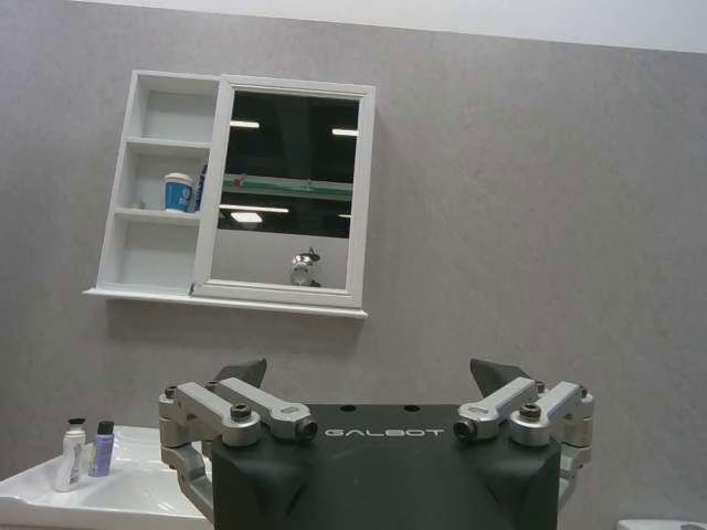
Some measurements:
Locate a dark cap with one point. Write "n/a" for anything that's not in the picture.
(76,421)
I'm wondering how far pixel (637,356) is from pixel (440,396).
approximately 0.63 metres
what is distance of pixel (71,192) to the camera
approximately 1.35 metres
